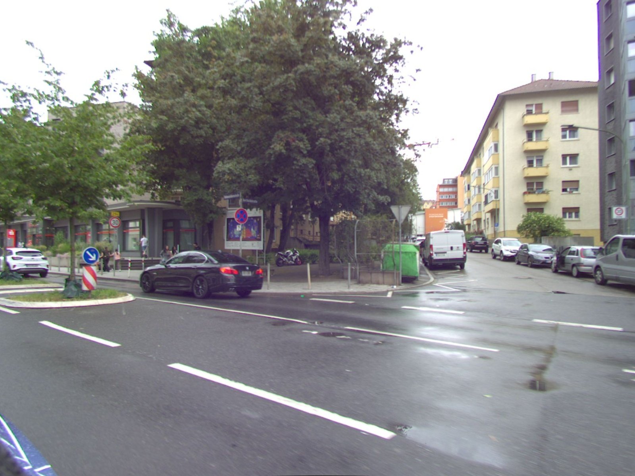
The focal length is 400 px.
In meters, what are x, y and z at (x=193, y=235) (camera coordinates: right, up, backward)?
(-10.66, 0.17, -34.30)

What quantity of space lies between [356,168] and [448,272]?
379 inches

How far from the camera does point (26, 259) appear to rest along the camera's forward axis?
67.0ft

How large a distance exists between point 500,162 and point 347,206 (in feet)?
129

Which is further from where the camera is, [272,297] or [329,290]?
[329,290]

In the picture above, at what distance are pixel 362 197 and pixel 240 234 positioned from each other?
25.2 ft

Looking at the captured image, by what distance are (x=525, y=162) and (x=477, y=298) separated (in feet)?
132

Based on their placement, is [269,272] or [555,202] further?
[555,202]

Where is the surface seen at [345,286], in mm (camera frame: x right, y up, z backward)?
(1066, -1820, -15176)

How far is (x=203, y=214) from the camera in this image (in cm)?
1999

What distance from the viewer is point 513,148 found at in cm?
4583

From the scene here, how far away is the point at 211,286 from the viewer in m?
11.3

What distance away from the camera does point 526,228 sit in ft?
127

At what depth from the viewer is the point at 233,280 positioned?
11.0 meters

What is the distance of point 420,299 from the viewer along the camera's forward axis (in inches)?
615

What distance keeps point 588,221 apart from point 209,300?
152 ft

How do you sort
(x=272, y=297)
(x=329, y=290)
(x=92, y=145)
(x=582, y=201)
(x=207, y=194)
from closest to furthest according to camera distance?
1. (x=92, y=145)
2. (x=272, y=297)
3. (x=329, y=290)
4. (x=207, y=194)
5. (x=582, y=201)

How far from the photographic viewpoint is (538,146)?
44.3 m

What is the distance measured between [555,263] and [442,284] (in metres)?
8.20

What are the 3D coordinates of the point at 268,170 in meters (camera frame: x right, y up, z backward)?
(-1.93, 2.62, -15.78)

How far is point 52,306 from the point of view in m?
9.39

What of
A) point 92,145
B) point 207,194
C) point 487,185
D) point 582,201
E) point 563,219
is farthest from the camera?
point 487,185
